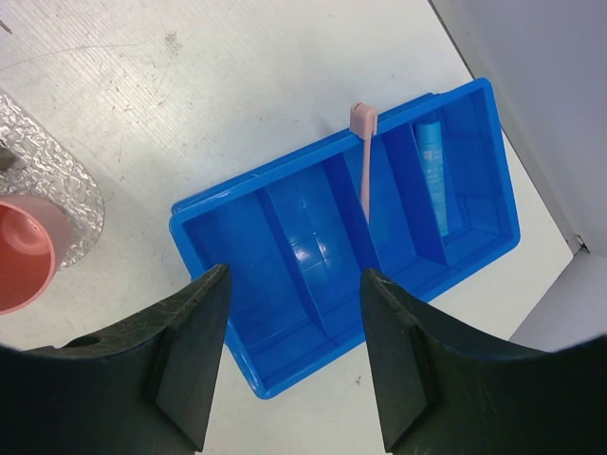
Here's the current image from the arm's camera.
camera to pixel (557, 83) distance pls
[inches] Seen from the camera, pixel (557, 83) lies at a depth of 18 in.
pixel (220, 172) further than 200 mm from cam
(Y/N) Y
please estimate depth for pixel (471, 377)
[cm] Looking through the camera, pixel (471, 377) is about 5 cm away.
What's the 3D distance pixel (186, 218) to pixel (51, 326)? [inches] As the crow flies, pixel (186, 218) to pixel (51, 326) is 7 in.
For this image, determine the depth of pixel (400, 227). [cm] The camera is separated from pixel (400, 227) by 47 cm.
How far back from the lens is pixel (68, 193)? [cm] Looking through the camera, pixel (68, 193) is about 34 cm away.
